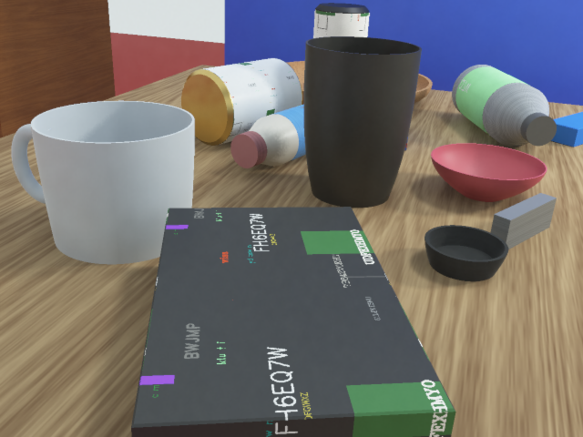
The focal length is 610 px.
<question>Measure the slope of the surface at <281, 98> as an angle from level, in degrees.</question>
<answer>81°.</answer>
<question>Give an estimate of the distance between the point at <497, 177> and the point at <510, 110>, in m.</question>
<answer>0.113m.</answer>
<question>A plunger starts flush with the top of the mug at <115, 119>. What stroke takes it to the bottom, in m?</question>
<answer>0.077m.</answer>
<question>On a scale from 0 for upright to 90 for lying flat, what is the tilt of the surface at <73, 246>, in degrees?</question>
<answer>5°.</answer>
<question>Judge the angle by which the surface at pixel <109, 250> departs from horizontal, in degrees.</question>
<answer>85°.</answer>
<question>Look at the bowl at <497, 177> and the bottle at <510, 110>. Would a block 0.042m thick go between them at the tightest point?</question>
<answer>Yes.</answer>
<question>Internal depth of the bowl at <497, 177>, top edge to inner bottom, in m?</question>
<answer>0.025m.</answer>
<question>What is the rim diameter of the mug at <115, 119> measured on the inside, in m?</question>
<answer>0.097m.</answer>
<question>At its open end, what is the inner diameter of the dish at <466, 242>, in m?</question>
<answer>0.048m.</answer>
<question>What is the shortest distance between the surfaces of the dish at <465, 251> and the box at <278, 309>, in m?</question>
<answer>0.049m.</answer>
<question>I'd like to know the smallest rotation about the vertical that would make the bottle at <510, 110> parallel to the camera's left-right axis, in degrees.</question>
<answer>85°.</answer>
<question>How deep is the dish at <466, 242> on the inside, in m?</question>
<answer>0.013m.</answer>
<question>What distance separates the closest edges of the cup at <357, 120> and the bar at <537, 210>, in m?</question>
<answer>0.088m.</answer>
